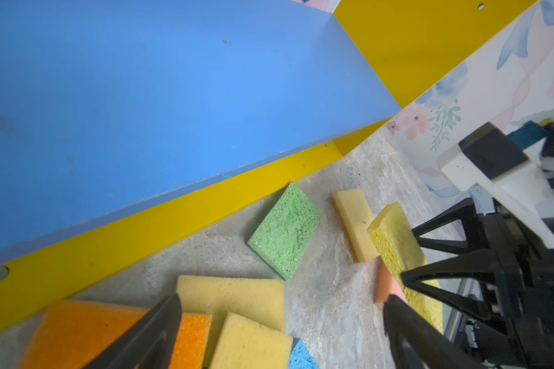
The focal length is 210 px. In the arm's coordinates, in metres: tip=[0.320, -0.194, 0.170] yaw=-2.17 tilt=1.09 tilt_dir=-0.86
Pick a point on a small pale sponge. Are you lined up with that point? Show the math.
Small pale sponge: pixel (251, 346)
Where the gripper would land, going straight down: (213, 319)
Offset right in the picture ≈ 0.035 m
Offset up in the picture ≈ -0.020 m
Picture right, in the arm's axes = (cos(yaw), sin(yaw)) = (cos(-2.17), sin(-2.17)) = (-0.564, -0.826)
Picture up, in the arm's axes = (-sin(yaw), cos(yaw)) = (0.826, -0.564)
Move = offset right · picture right + offset up · picture up = 0.035 · (-0.564, -0.826) + (-0.020) · (0.826, -0.564) = (-0.036, -0.018) m
Target = tip + move = (0.320, -0.194) + (-0.036, -0.018) = (0.284, -0.212) m
Distance to move = √((-0.036)² + (-0.018)²) = 0.040 m
Lined up (within 0.02 m)? 0.040 ≥ 0.02, so no
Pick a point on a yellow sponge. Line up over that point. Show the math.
Yellow sponge: pixel (211, 296)
Where the gripper would land, going straight down: (213, 319)
Offset right in the picture ≈ -0.004 m
Offset up in the picture ≈ 0.018 m
Picture right, in the arm's axes = (cos(yaw), sin(yaw)) = (cos(-2.17), sin(-2.17)) = (-0.564, -0.826)
Picture up, in the arm's axes = (-sin(yaw), cos(yaw)) = (0.826, -0.564)
Move = offset right · picture right + offset up · picture up = -0.004 · (-0.564, -0.826) + 0.018 · (0.826, -0.564) = (0.017, -0.007) m
Target = tip + move = (0.320, -0.194) + (0.017, -0.007) = (0.337, -0.201) m
Distance to move = √(0.017² + (-0.007)²) = 0.018 m
Lined up before moving (within 0.02 m)? 0.018 < 0.02, so yes
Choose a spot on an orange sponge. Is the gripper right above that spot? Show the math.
Orange sponge: pixel (79, 327)
Where the gripper would land, going straight down: (213, 319)
Offset right in the picture ≈ -0.095 m
Offset up in the picture ≈ -0.006 m
Picture right, in the arm's axes = (cos(yaw), sin(yaw)) = (cos(-2.17), sin(-2.17)) = (-0.564, -0.826)
Picture up, in the arm's axes = (-sin(yaw), cos(yaw)) = (0.826, -0.564)
Move = offset right · picture right + offset up · picture up = -0.095 · (-0.564, -0.826) + (-0.006) · (0.826, -0.564) = (0.049, 0.082) m
Target = tip + move = (0.320, -0.194) + (0.049, 0.082) = (0.369, -0.112) m
Distance to move = √(0.049² + 0.082²) = 0.096 m
Lined up (within 0.02 m)? 0.096 ≥ 0.02, so no
